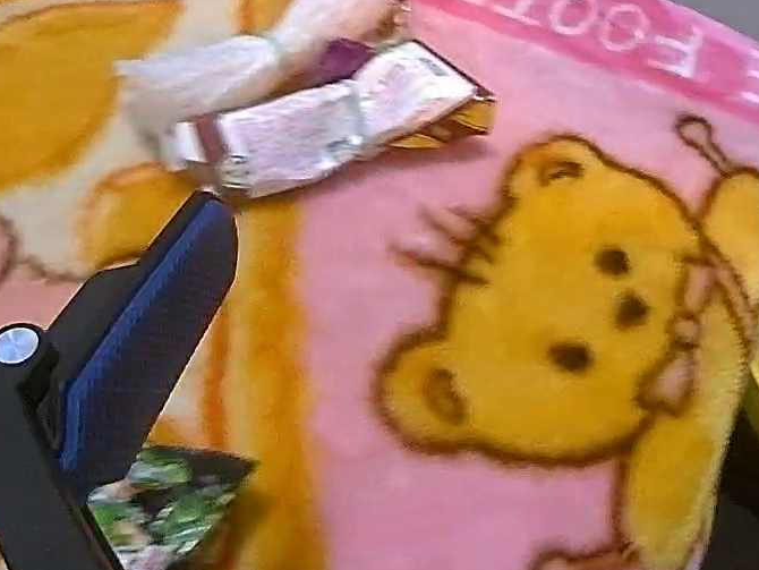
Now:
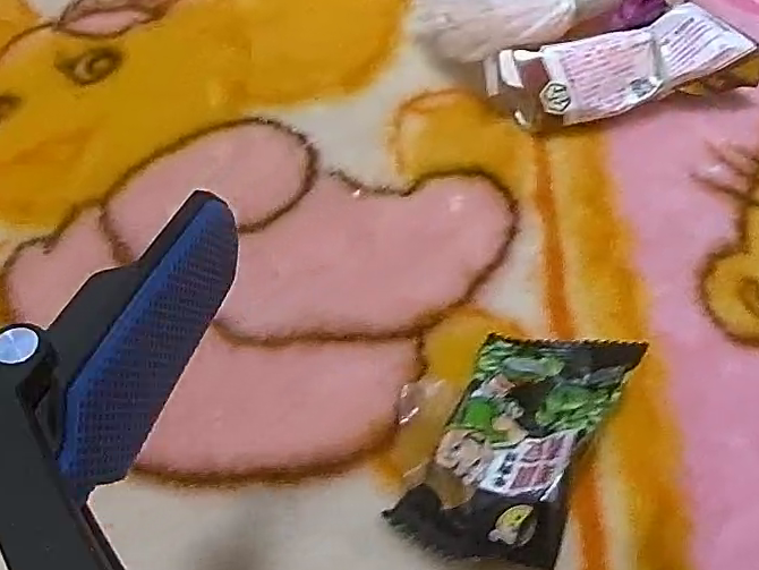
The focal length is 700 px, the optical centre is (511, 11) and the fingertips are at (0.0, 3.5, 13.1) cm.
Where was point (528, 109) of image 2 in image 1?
[213, 183]
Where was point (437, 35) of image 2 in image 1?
[136, 106]
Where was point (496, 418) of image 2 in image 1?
[118, 522]
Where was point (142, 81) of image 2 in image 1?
out of view
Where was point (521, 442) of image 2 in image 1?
[144, 548]
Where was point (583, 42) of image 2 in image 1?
[269, 105]
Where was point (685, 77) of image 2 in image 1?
[393, 133]
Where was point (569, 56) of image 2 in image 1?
[248, 123]
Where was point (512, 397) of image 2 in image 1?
[136, 502]
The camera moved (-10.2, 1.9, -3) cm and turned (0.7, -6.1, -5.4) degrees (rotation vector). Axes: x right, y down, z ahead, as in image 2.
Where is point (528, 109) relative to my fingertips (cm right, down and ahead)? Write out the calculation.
Match in image 1: (213, 183)
Lens distortion: too large to triangulate
Estimated depth ≈ 28.9 cm
Right of the camera = (x - centre x) * depth / focal length = (528 - 511) * 28.9 / 700 = 0.7 cm
Down from the camera = (y - centre y) * depth / focal length = (109 - 11) * 28.9 / 700 = 4.0 cm
Offset = (right, down, depth) - fingertips = (0.7, 4.0, 28.9) - (0.0, 3.5, 13.1) = (0.7, 0.5, 15.8) cm
If I closed now, would that point be between the fingertips? no
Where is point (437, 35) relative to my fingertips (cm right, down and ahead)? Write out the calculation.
Match in image 1: (136, 106)
Lens distortion: too large to triangulate
Estimated depth ≈ 31.4 cm
Right of the camera = (x - centre x) * depth / focal length = (437 - 511) * 31.4 / 700 = -3.3 cm
Down from the camera = (y - centre y) * depth / focal length = (35 - 11) * 31.4 / 700 = 1.1 cm
Offset = (right, down, depth) - fingertips = (-3.3, 1.1, 31.4) - (0.0, 3.5, 13.1) = (-3.3, -2.4, 18.3) cm
If I closed now, would that point be between the fingertips? no
